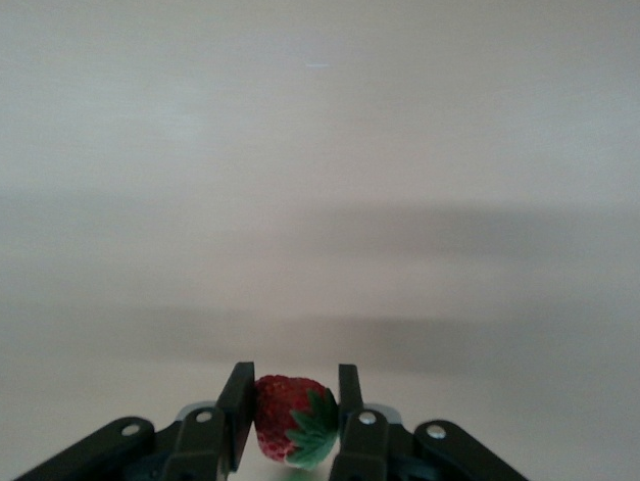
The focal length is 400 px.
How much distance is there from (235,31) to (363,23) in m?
0.073

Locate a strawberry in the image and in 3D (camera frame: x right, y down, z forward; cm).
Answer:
(292,417), at (-1.0, 6.5, 14.4)

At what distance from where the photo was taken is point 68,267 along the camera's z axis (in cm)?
25.6

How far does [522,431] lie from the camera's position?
263 mm

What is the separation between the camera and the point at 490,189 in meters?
0.235

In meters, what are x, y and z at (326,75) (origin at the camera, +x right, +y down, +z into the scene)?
(0.004, -0.095, 0.227)

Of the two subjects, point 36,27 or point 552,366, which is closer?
point 36,27

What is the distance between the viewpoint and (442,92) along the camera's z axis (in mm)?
225

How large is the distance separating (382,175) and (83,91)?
0.185 metres

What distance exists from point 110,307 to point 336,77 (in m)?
0.205

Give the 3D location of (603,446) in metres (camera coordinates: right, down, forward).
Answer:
(0.192, 0.140, 0.263)

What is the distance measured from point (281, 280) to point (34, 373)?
18.7 centimetres

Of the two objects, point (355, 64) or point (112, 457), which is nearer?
point (112, 457)

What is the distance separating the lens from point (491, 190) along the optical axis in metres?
0.235

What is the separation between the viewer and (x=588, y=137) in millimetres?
226

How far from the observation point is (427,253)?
9.60 inches

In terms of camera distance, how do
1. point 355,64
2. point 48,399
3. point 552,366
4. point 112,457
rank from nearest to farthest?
point 112,457
point 355,64
point 552,366
point 48,399

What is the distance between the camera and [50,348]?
268mm
